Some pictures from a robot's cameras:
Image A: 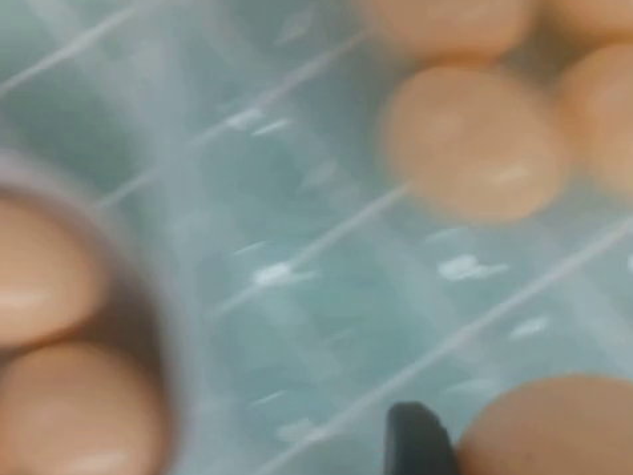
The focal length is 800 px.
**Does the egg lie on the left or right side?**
right

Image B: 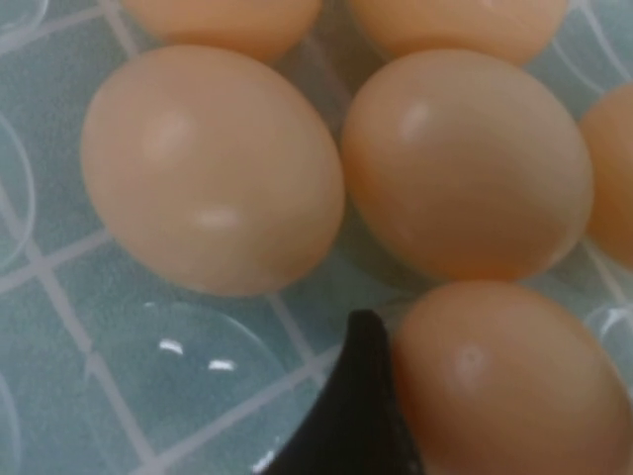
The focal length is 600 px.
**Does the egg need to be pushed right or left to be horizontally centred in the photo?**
right

